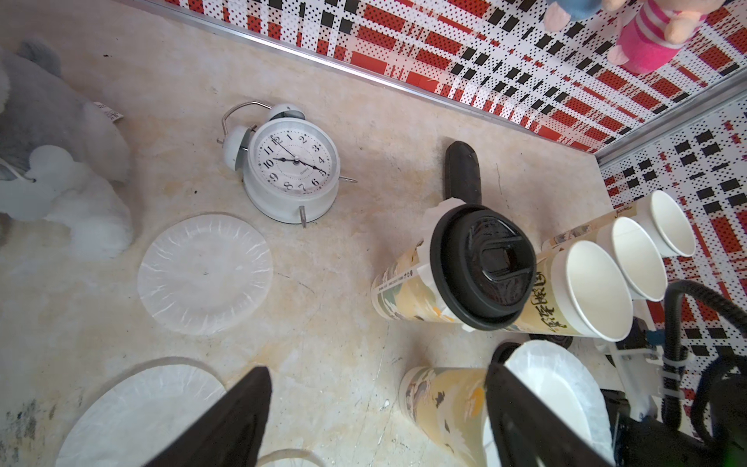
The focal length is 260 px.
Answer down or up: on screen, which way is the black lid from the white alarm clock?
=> down
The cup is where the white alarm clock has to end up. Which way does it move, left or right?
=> right
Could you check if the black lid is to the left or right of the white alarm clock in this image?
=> right
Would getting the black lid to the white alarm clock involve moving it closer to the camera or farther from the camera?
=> farther
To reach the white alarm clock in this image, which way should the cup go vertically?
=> up
